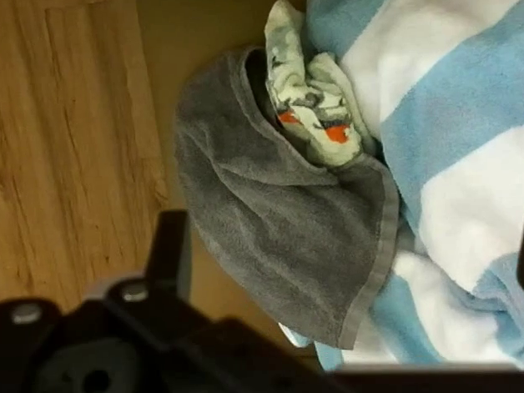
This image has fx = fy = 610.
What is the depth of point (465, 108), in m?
0.564
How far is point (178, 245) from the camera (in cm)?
13.8
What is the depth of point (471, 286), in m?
0.552
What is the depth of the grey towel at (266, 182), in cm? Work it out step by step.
Real span ≈ 32.3 cm
Edge pixels: (179, 100), (378, 289)
Span in the image = √((378 − 179)² + (289 − 100)²) = 274 px
Distance from the camera = focal length × real span / span in the image = 610 × 32.3 / 274 = 71.9 cm
